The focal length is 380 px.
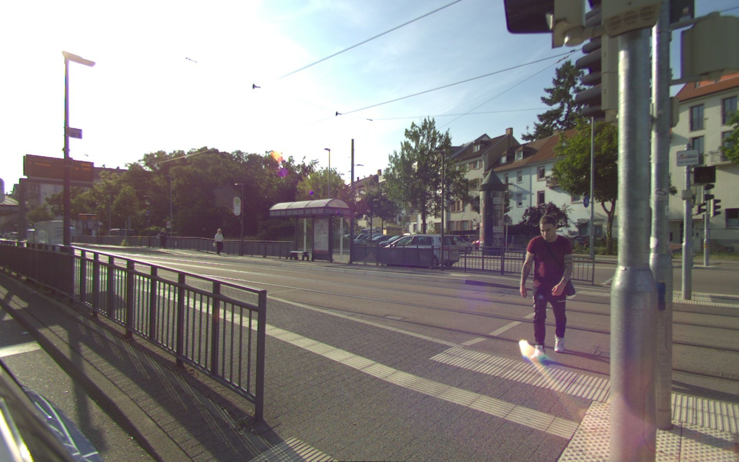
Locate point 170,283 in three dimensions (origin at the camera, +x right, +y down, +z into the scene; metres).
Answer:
(-4.45, 1.20, 8.86)

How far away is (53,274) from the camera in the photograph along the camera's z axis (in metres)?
7.44

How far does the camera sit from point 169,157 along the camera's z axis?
56.7 m

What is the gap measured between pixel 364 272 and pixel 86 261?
9.21m

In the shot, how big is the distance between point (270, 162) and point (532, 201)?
41527mm

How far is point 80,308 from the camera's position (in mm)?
6247

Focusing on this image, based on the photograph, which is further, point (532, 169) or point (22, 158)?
point (532, 169)

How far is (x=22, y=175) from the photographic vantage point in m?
11.0

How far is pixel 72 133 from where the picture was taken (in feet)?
24.9

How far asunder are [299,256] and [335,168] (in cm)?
2880

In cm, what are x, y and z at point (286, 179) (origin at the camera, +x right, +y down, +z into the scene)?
(-1166, -749, 5837)

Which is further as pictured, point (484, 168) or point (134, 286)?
point (484, 168)

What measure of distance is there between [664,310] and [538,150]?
45542 mm

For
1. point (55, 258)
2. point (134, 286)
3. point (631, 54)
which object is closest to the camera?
point (631, 54)

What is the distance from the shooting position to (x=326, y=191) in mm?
38426

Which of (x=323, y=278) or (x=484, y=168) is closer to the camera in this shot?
(x=323, y=278)

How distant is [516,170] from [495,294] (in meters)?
44.1

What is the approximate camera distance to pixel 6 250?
11.5 meters

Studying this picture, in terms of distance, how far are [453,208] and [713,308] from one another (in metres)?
54.5

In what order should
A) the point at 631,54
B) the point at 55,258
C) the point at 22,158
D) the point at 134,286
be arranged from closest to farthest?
the point at 631,54 → the point at 55,258 → the point at 134,286 → the point at 22,158

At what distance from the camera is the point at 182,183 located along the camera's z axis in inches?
1746

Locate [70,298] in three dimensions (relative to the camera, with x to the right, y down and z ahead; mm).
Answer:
(-5362, 1231, 7014)

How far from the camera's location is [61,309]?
243 inches
